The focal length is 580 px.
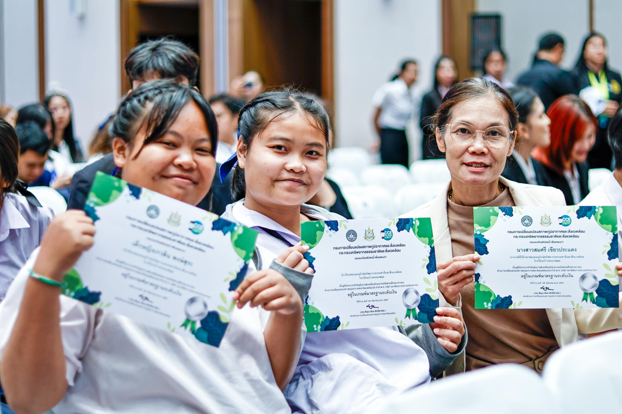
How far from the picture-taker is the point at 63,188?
365 cm

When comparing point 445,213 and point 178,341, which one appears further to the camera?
point 445,213

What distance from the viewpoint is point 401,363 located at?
1.55m

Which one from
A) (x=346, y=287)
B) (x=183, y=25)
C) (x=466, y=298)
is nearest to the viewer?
(x=346, y=287)

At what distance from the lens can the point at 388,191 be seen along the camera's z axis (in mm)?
4102

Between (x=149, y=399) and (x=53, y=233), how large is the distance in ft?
1.31

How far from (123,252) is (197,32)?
944 centimetres

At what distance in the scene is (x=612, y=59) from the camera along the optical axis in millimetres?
8180

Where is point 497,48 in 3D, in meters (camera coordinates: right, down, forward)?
(2.53, -2.15, 7.87)

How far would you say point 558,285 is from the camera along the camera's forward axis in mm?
1646

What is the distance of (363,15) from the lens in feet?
25.3

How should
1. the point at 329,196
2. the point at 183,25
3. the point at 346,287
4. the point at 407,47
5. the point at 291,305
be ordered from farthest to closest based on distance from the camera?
the point at 183,25 > the point at 407,47 > the point at 329,196 > the point at 346,287 > the point at 291,305

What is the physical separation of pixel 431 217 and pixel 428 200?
1.44 m

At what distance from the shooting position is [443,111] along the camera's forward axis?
2.02 metres

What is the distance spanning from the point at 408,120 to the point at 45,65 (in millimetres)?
5833

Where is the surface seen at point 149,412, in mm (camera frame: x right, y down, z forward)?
(-332, 422, 1193)

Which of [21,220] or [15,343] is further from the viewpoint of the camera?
[21,220]

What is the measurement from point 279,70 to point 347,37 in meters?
1.66

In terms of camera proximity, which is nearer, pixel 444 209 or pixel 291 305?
pixel 291 305

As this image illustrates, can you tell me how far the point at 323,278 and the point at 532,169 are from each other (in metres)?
2.06

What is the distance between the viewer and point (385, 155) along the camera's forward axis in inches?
291

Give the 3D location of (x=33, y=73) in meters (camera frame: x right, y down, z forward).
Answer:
(-4.45, -2.14, 9.33)

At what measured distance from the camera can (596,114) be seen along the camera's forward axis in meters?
5.38
